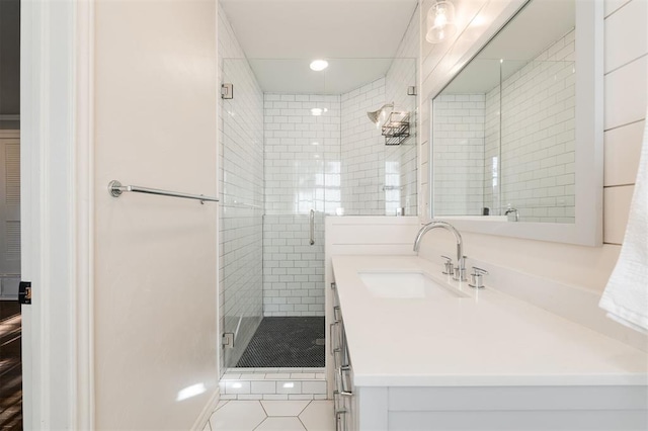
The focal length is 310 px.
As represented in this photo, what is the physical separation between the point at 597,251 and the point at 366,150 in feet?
5.76

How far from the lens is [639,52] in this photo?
2.13 ft

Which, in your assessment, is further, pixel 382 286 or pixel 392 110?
pixel 392 110

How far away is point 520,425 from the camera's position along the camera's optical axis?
0.56m

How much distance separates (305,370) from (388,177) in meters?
1.46

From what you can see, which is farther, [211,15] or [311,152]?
[311,152]

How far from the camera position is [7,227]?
3.90m

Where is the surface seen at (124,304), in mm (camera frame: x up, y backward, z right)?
(-292, -1021, -658)

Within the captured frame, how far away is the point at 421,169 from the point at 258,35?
161cm

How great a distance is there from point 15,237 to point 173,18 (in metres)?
4.31

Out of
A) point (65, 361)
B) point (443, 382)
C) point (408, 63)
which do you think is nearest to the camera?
point (443, 382)

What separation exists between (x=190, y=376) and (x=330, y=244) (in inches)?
42.7

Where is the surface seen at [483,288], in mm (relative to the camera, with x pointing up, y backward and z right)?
(-277, -1170, 602)

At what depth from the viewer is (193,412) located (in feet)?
5.22

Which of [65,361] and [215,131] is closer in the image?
[65,361]

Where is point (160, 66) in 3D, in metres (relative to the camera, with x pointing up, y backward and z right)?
(0.60, -1.24, -0.65)

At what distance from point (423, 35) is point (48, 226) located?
2.14m

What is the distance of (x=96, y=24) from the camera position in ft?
2.94

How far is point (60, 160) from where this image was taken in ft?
2.65

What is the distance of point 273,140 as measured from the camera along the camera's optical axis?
2521 millimetres

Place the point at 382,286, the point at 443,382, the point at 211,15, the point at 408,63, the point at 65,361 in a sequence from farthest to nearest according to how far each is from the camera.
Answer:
the point at 408,63, the point at 211,15, the point at 382,286, the point at 65,361, the point at 443,382

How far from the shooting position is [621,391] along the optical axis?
1.80ft

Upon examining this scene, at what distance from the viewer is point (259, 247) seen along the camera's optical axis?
2734mm
